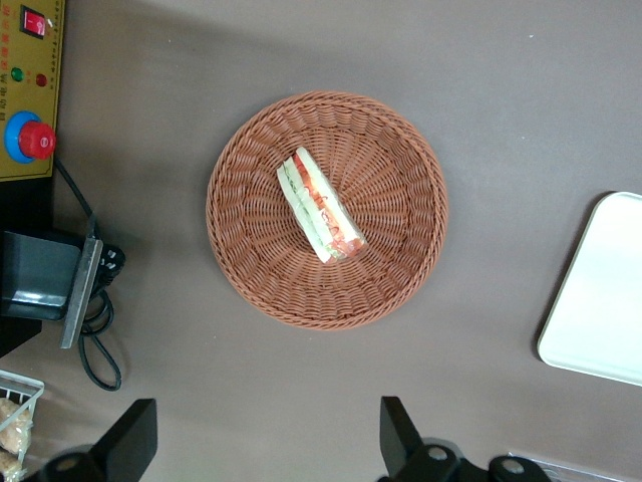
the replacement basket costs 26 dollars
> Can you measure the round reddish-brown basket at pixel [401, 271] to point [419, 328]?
The vector from the round reddish-brown basket at pixel [401, 271] to point [419, 328] has a length of 108 millimeters.
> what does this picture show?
it's a view from above of a wrapped sandwich-like item in a round wicker basket on a grey surface, with a machine panel on the left and a pale tray on the right.
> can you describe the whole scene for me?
a round wicker basket sits on a grey surface with a plastic-wrapped sandwich-like item inside it. on the left there's a yellow control panel with a red button and a black cable, plus part of a white basket holding wrapped items, and a white tray is partly visible on the right. black gripper parts poke in along the bottom edge.
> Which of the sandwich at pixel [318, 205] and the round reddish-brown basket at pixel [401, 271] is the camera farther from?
Between the sandwich at pixel [318, 205] and the round reddish-brown basket at pixel [401, 271], the object deeper in the scene is the round reddish-brown basket.
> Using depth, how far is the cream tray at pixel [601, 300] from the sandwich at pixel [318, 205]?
distance from the cream tray at pixel [601, 300] to the sandwich at pixel [318, 205] is roughly 439 millimeters
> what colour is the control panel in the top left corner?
yellow
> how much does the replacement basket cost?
26 dollars
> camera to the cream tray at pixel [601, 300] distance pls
The cream tray at pixel [601, 300] lies at roughly 553 millimeters from the camera.
